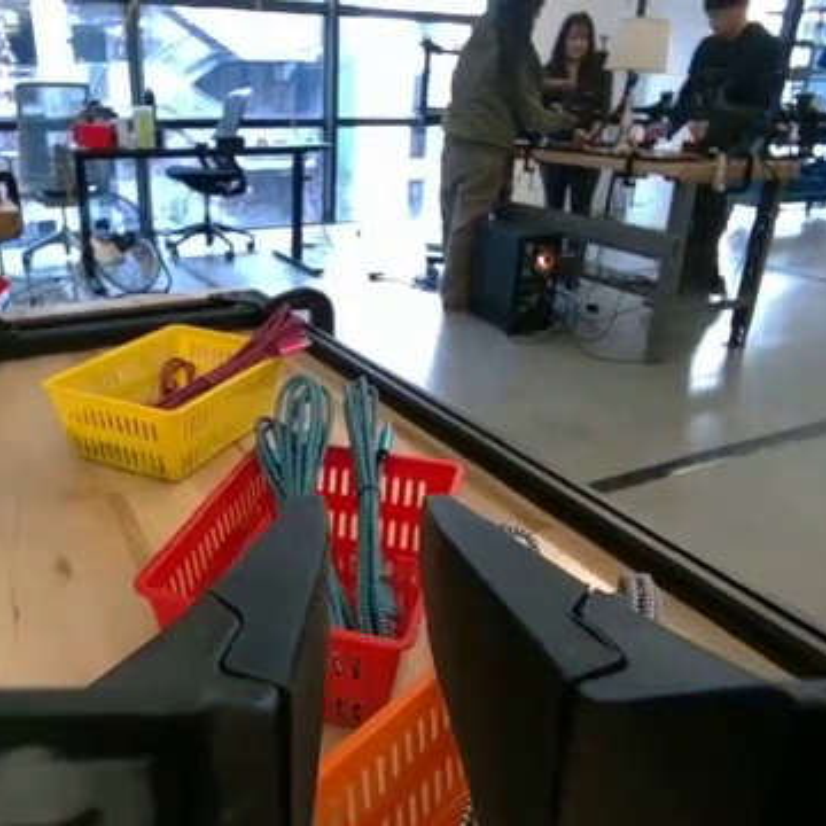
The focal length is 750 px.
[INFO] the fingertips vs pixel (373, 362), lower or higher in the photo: lower
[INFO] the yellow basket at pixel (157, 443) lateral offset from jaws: left by 4.4 in
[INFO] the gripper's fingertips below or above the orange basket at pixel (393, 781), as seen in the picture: above
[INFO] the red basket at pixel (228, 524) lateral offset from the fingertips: left by 2.1 in
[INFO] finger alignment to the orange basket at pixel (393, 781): right by 0.5 in / down by 5.1 in
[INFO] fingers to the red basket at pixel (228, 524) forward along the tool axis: 8.5 in
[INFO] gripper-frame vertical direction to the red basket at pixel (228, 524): down
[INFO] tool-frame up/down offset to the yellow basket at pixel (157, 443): down by 5.1 in
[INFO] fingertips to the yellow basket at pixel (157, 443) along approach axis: 13.1 in
